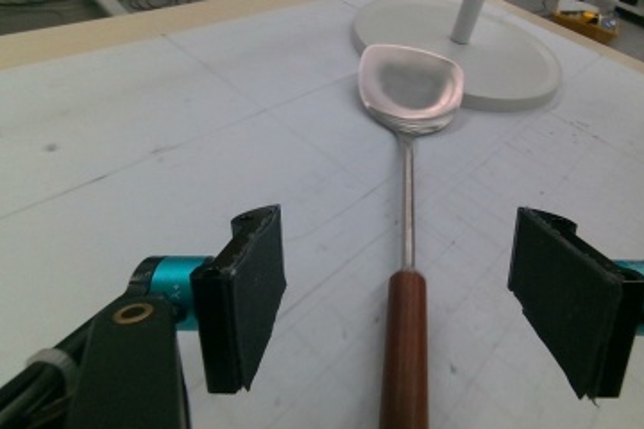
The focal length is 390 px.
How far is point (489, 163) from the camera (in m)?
0.274
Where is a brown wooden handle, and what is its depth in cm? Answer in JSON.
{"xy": [405, 360], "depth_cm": 15.4}
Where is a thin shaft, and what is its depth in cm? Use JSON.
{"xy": [405, 138], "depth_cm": 27.5}
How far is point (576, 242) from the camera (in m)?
0.084
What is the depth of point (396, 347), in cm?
15.8
